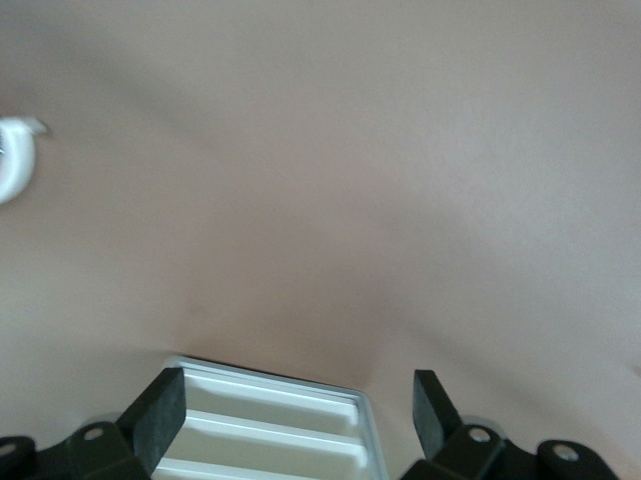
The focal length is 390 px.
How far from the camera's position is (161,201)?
1.469 ft

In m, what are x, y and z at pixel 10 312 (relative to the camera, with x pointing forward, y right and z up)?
(0.496, -0.404, -0.088)

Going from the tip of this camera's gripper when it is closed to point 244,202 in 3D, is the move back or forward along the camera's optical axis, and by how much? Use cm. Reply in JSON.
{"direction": "forward", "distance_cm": 28.9}

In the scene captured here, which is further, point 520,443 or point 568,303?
point 520,443

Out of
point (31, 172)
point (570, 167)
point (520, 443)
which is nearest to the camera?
point (31, 172)

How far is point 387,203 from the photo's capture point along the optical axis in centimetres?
46.3

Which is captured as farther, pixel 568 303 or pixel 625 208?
pixel 568 303

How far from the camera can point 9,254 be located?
464mm

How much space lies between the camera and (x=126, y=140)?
0.418m

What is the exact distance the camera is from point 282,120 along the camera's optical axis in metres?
0.419

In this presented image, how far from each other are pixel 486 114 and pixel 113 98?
400 millimetres

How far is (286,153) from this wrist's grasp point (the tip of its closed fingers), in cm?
31.6

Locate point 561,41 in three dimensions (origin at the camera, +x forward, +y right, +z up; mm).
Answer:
(402, 248, 212)

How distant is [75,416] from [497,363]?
63.2 centimetres

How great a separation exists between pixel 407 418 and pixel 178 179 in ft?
1.603

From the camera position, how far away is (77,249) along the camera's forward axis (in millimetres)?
466

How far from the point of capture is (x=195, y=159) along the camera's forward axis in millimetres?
430

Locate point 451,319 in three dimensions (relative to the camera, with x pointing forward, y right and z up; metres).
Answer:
(0.537, 0.177, -0.104)

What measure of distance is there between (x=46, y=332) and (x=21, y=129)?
0.889 feet

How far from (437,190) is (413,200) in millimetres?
30

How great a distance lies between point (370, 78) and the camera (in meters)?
0.406

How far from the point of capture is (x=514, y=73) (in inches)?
16.21

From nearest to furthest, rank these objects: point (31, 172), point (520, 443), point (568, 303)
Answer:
point (31, 172) < point (568, 303) < point (520, 443)

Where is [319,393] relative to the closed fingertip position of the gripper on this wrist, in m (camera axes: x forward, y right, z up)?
(0.394, 0.005, -0.153)

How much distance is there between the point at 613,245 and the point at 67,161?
0.673 meters

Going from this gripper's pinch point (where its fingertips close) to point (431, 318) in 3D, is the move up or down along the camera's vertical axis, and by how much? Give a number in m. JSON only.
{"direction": "down", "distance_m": 0.040}

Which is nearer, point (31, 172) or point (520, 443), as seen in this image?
point (31, 172)
